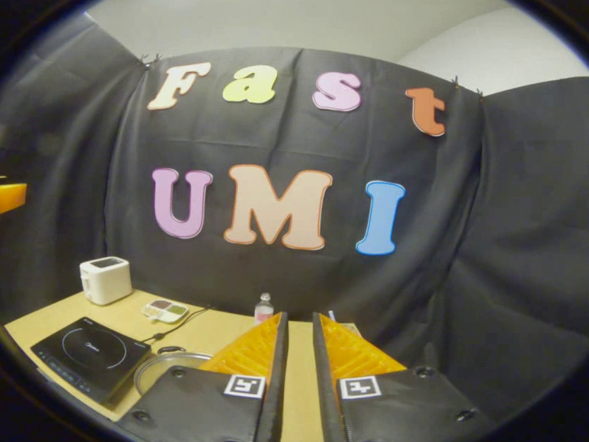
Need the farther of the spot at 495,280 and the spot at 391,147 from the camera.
The spot at 391,147
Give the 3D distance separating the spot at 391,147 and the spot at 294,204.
Roughly 44.9 cm
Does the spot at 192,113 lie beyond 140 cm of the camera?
No
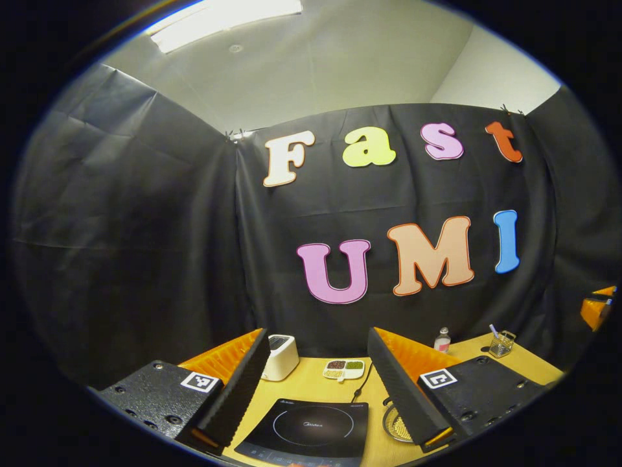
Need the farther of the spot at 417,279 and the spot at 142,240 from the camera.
The spot at 417,279
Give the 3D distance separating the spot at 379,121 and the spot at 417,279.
Roughly 77.3 cm
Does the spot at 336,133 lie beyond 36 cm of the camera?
Yes
